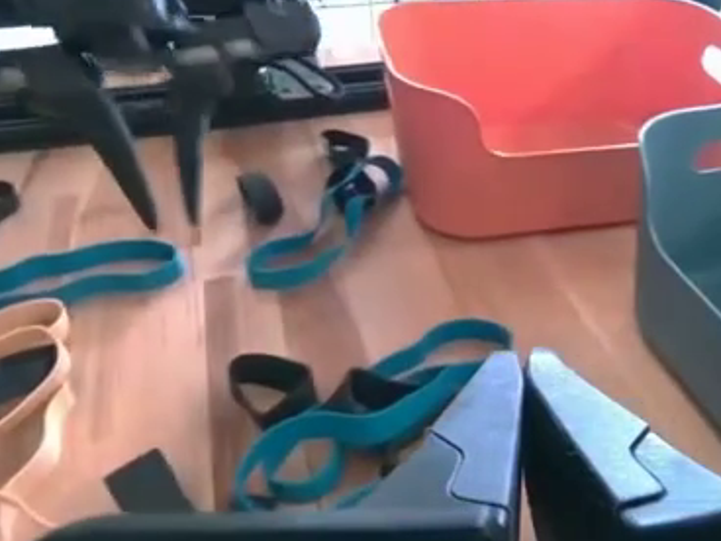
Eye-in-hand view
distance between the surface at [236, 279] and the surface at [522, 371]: 357 mm
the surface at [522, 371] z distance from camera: 91 mm
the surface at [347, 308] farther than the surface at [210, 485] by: 91 mm
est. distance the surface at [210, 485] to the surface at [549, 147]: 389 mm
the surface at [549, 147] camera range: 541 mm
